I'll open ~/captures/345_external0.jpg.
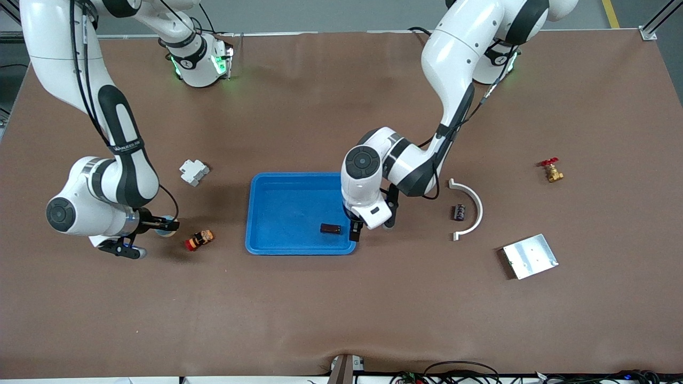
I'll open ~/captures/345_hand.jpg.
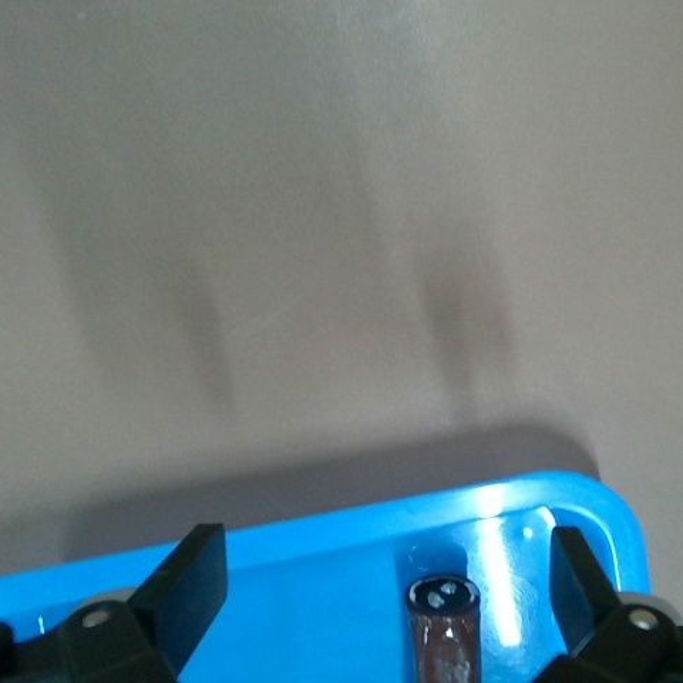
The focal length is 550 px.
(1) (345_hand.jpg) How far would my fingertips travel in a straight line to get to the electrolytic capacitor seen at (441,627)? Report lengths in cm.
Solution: 5.8 centimeters
